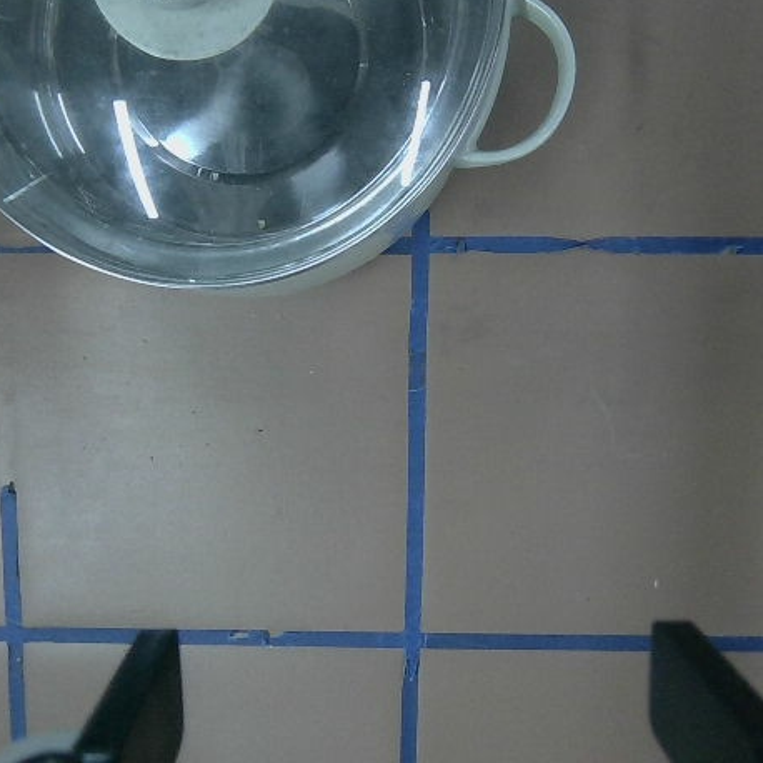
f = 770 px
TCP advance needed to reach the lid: 0.270 metres
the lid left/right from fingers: 0.094 metres left
